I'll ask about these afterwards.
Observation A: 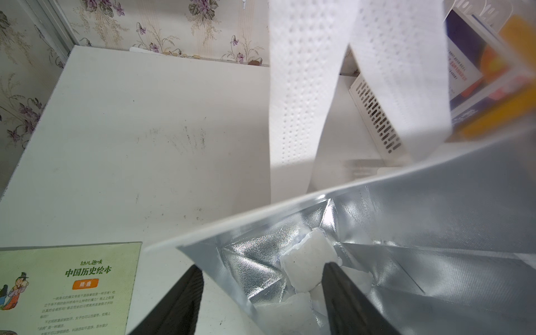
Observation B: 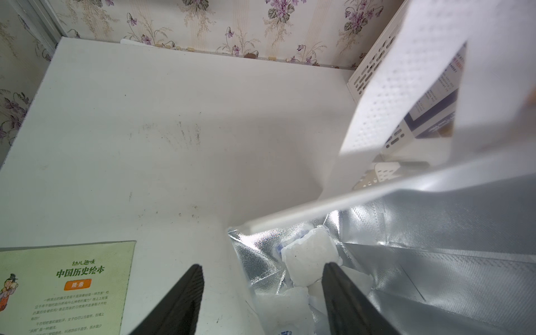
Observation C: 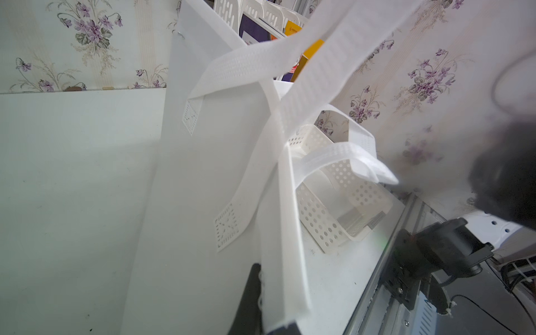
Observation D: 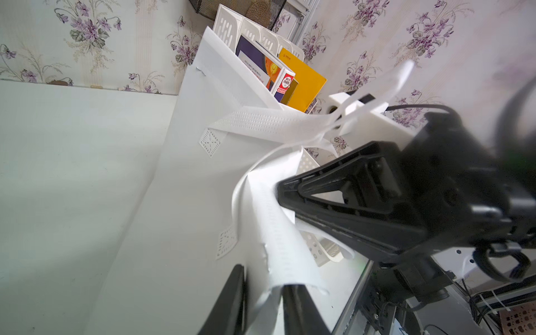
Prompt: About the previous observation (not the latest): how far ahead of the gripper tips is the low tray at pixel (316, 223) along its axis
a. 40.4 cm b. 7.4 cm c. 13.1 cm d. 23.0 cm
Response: d. 23.0 cm

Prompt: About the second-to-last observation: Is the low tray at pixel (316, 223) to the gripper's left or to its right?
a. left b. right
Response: b. right

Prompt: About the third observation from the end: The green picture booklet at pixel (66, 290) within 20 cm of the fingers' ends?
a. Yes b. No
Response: b. No

